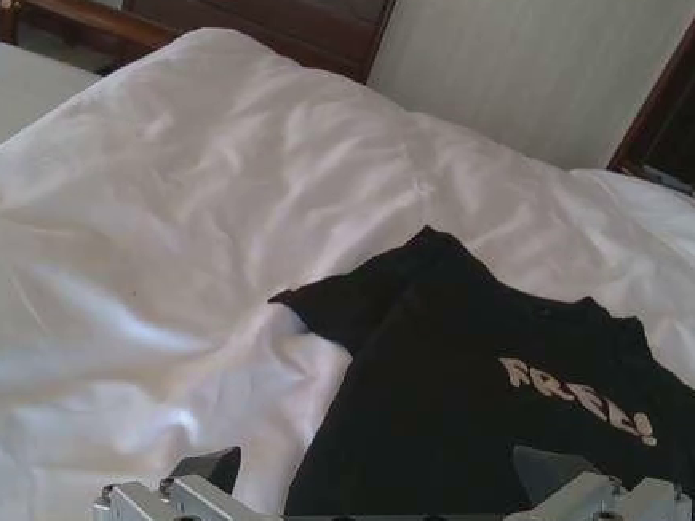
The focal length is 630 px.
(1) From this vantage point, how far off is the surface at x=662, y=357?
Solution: 0.773 m.
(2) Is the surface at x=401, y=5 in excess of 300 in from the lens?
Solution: No
